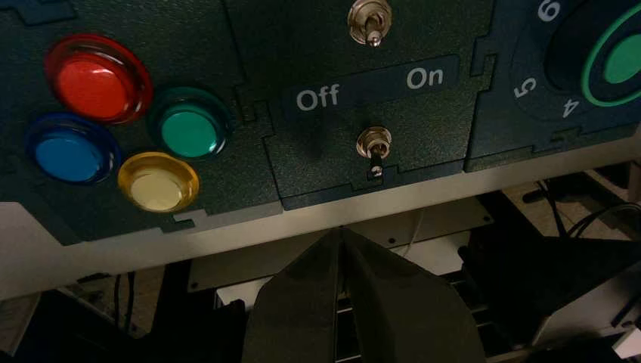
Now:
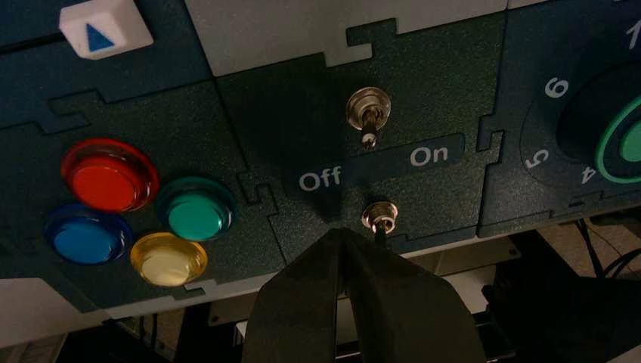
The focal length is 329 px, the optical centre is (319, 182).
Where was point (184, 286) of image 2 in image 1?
[173, 216]
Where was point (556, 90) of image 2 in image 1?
[548, 13]
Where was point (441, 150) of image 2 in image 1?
[436, 73]
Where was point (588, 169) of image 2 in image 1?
[570, 102]
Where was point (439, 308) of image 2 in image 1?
on the gripper
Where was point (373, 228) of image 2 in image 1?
[367, 154]
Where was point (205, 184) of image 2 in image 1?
[200, 96]
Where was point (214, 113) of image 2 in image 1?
[213, 13]
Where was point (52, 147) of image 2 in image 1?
[33, 42]
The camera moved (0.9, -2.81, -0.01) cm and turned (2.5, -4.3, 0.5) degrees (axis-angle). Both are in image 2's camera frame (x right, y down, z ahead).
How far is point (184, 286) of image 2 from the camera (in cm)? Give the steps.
In image 1: (173, 216)
Lens distortion: small
Without the rotation = (173, 216) rotated by (-2.5, 4.3, -0.5) degrees = (201, 231)
Shift in y = 231 - 286 = -55 px
Pixels from centre = 231 - 182 = 49 px
Depth = (focal length × move down - pixels from centre × move ahead) / shift = (329 × (-2.81) - 49 × (-0.01)) / (-55) = (-924.49 - (-0.49)) / (-55) = -924 / (-55) = 16.8 cm
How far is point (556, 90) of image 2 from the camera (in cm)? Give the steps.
In image 1: (548, 13)
Lens distortion: small
Without the rotation = (548, 13) rotated by (-2.5, 4.3, -0.5) degrees = (580, 20)
Shift in y = 20 - 90 = -70 px
Pixels from centre = 20 - 182 = -162 px
Depth = (focal length × move down - pixels from centre × move ahead) / shift = (329 × (-2.81) - (-162) × (-0.01)) / (-70) = (-924.49 - 1.62) / (-70) = -926.11 / (-70) = 13.2 cm
